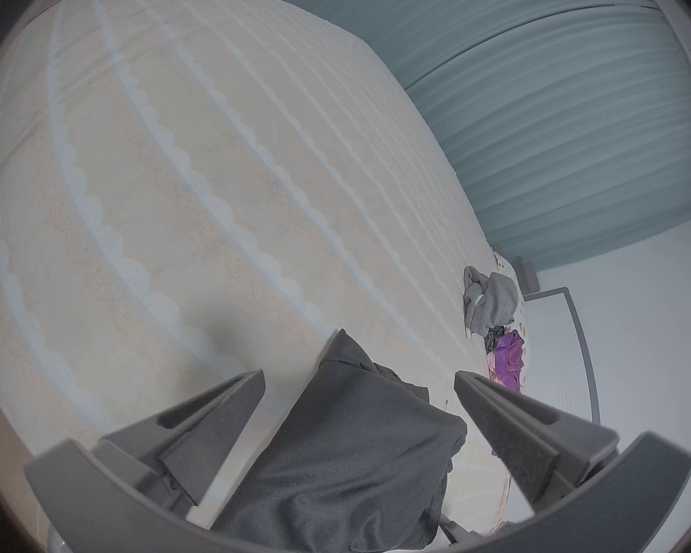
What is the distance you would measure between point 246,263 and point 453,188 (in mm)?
918

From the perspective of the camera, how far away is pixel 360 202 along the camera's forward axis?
10.68 inches

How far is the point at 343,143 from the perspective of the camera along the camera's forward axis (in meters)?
0.28

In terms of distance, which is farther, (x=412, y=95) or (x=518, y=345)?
(x=412, y=95)

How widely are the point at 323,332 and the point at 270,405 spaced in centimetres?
7.5

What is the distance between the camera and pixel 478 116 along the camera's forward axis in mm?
950

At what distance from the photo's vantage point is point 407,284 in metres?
0.30

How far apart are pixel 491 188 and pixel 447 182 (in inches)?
31.60

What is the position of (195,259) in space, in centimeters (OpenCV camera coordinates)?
(-10.3, -1.2, 12.6)

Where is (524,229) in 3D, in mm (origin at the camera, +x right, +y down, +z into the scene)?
(1338, -357, 1230)

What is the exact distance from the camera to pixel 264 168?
0.18 metres

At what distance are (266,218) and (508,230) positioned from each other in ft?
5.77

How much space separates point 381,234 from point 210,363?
245 mm

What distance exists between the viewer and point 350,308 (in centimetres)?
21.3

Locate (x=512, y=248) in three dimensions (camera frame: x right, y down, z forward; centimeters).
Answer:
(134.3, -22.7, 137.3)

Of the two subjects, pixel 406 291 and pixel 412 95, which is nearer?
pixel 406 291

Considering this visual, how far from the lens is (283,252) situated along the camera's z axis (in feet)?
0.58

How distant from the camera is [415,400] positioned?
8.44 inches

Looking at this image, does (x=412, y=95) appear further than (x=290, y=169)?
Yes

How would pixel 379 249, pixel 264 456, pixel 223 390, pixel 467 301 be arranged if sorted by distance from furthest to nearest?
pixel 467 301
pixel 379 249
pixel 264 456
pixel 223 390

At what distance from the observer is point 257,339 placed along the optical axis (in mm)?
143

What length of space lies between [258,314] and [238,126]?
183 millimetres

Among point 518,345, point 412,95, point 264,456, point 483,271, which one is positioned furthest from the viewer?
point 412,95
